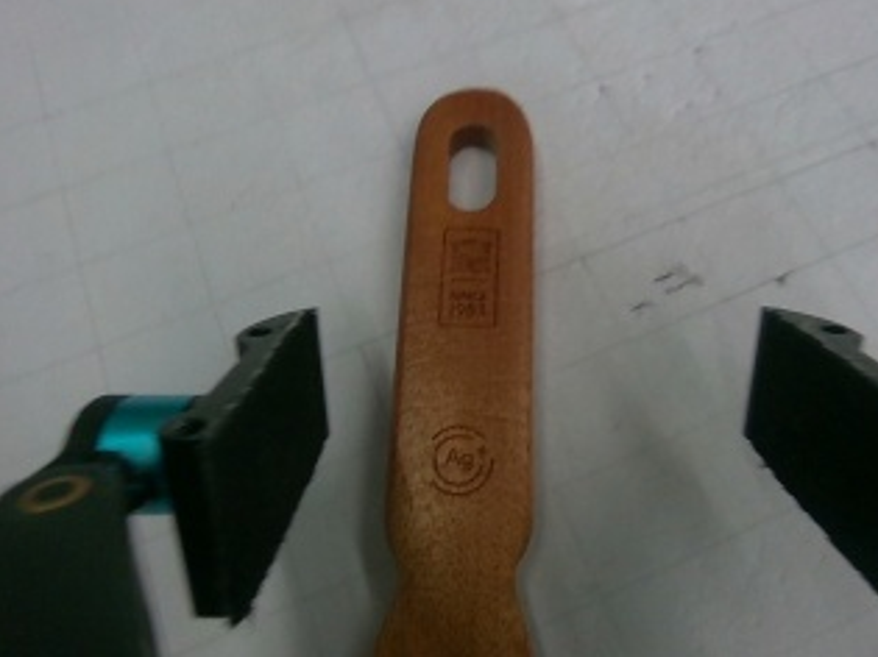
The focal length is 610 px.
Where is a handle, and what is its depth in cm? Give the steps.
Position in the image: (458, 480)
Endpoints: (397, 372), (531, 375)
Span in pixels = √((531 - 397)² + (375 - 372)²) = 134 px
True span ≈ 2.4 cm
Depth = focal length × true span / span in pixels = 610 × 2.4 / 134 = 10.9 cm
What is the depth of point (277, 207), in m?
0.129
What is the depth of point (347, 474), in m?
0.110
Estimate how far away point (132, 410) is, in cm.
7.5
